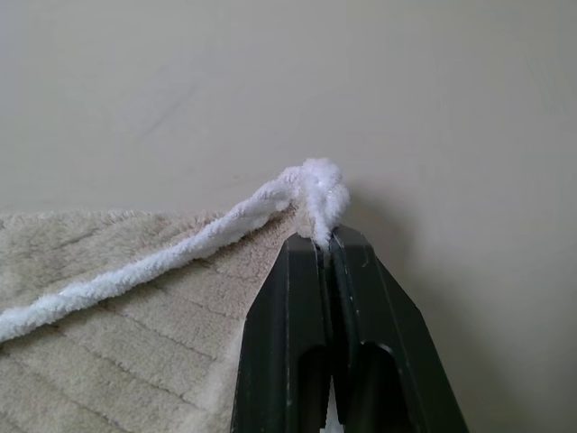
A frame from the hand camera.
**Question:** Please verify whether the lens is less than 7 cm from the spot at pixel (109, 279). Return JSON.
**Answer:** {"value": false}

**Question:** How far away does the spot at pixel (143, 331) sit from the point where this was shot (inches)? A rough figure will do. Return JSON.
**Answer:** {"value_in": 4}

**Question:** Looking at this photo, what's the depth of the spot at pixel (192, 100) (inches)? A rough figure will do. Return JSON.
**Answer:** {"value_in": 6}

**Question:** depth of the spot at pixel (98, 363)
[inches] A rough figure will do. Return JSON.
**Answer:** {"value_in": 4}

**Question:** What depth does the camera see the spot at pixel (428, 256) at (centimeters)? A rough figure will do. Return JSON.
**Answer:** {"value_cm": 11}

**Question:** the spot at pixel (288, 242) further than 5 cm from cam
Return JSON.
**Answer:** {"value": true}

